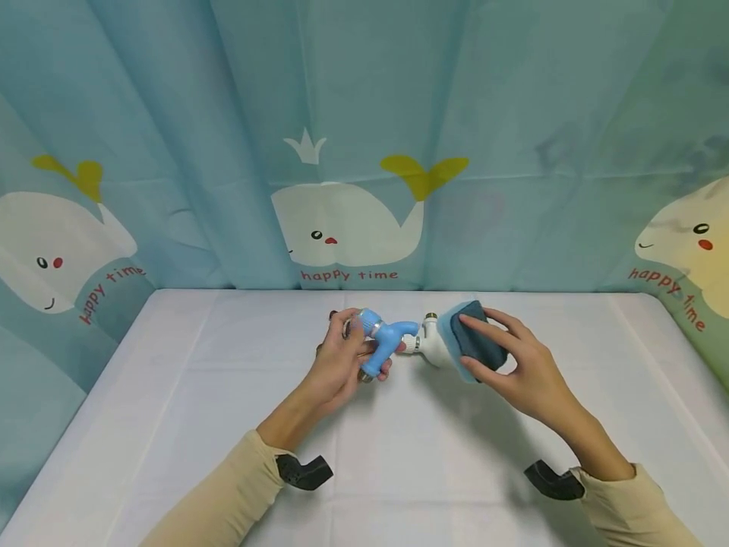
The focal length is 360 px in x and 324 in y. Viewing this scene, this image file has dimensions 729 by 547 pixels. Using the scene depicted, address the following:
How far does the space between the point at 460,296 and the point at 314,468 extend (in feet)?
1.429

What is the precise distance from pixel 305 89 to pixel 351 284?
40.3 centimetres

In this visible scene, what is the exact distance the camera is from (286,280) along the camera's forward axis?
690mm

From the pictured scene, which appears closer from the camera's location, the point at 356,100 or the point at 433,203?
the point at 356,100

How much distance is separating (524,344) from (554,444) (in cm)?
18.6

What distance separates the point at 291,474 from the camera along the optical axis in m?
0.377

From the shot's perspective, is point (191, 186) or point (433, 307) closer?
point (191, 186)

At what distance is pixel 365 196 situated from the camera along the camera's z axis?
1.690 ft

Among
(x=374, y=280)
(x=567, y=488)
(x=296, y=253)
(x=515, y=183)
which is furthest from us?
(x=374, y=280)

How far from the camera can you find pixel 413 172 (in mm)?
488

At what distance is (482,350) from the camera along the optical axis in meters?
0.464

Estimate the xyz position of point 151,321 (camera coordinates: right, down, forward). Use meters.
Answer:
(-0.394, 0.098, 0.656)

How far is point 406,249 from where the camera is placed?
0.617m

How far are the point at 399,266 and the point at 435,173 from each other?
0.709ft

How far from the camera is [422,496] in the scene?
457mm

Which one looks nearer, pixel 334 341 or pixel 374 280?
pixel 334 341

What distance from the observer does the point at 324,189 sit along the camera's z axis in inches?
19.59

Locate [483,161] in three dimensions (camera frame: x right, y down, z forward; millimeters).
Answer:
(155, -164, 472)

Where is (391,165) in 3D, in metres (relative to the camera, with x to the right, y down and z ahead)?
(0.036, -0.158, 0.474)

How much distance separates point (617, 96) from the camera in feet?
1.337

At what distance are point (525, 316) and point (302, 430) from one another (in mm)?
463

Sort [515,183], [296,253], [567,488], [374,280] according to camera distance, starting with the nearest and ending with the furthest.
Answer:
[567,488] < [515,183] < [296,253] < [374,280]

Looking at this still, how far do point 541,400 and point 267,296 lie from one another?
0.507 meters
